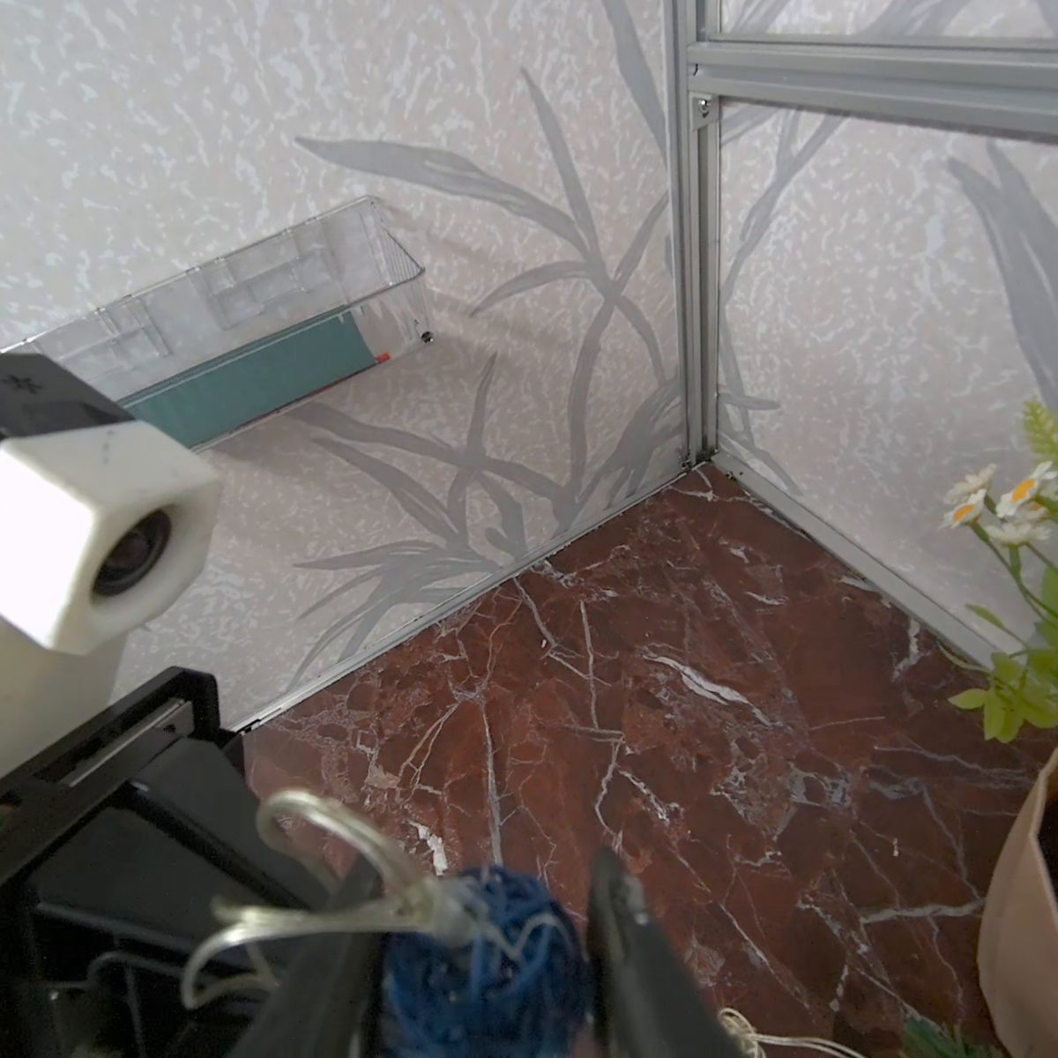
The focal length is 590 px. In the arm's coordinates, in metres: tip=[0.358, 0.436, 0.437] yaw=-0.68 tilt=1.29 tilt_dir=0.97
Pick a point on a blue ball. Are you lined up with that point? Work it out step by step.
Blue ball: at (484, 953)
Going straight down, the gripper lands at: (484, 872)
Offset right in the image ≈ 0.002 m
Offset up in the image ≈ -0.012 m
Image right, in the arm's axes = (cos(yaw), sin(yaw)) = (cos(-0.68), sin(-0.68)) = (0.778, -0.629)
Image up, in the arm's axes = (-sin(yaw), cos(yaw)) = (0.629, 0.778)
Move = offset right × image right + offset up × image up = 0.002 × (0.778, -0.629) + (-0.012) × (0.629, 0.778) = (-0.006, -0.011) m
New position = tip + move = (0.358, 0.436) + (-0.006, -0.011) = (0.352, 0.425) m
Distance to move = √((-0.006)² + (-0.011)²) = 0.013 m
Lined up (within 0.02 m)? 0.013 < 0.02, so yes
